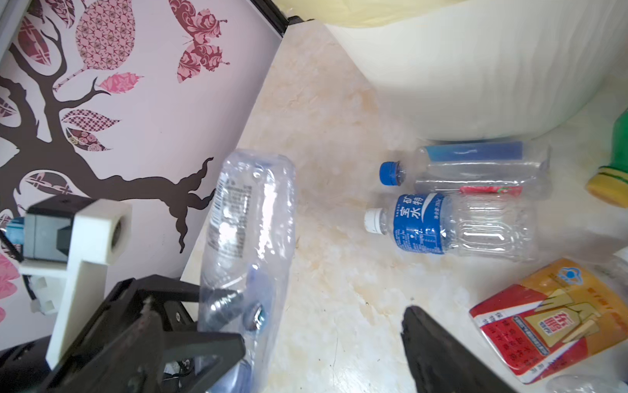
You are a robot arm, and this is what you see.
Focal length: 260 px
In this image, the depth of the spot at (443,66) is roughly 20 centimetres.
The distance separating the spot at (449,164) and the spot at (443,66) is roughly 15 centimetres.
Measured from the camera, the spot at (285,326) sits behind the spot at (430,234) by 13 centimetres.
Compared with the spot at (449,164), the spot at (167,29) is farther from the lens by 17 centimetres.
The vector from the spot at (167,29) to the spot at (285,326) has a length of 60 centimetres.
